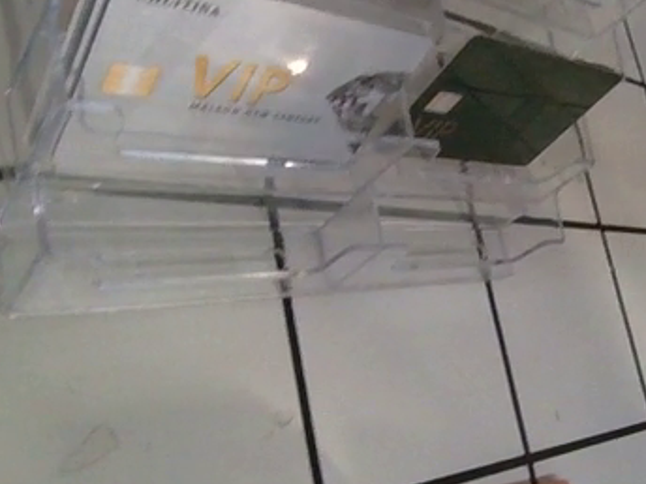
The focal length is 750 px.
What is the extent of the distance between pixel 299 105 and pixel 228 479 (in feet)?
0.336

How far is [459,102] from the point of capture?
23.4cm

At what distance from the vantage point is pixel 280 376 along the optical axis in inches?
8.82

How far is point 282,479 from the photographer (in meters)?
0.213

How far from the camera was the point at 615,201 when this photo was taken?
0.382 meters

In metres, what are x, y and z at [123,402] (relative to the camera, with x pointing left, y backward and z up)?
(0.051, -0.194, -0.041)

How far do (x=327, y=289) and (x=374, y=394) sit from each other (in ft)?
0.124

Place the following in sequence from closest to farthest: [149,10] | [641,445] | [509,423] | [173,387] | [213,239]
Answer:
[149,10] < [173,387] < [213,239] < [509,423] < [641,445]

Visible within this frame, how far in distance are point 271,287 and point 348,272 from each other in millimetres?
32

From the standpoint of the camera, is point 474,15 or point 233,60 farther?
point 474,15

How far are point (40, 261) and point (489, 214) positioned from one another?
185 millimetres

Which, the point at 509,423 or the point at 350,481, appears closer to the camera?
the point at 350,481

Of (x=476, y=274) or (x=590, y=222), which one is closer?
(x=476, y=274)

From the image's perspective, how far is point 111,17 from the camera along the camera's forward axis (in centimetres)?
16.1

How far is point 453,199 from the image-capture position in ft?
0.984

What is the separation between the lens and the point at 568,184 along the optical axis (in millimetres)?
359

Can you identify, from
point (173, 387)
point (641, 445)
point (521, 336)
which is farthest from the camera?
point (641, 445)

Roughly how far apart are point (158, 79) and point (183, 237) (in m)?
0.055

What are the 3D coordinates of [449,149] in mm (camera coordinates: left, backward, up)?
(-44, -258, 32)

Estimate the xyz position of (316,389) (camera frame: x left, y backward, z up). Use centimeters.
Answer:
(0.2, -23.0, -4.6)

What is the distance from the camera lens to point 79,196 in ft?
0.673

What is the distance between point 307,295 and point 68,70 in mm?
102

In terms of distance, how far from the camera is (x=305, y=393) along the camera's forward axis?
0.227 m
